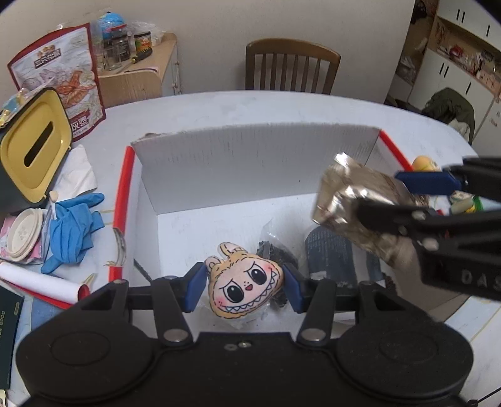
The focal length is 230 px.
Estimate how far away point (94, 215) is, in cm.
25.2
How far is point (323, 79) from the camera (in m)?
0.974
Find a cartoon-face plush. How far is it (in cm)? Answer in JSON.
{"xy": [242, 281], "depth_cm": 13.3}
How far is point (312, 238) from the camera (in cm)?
23.3
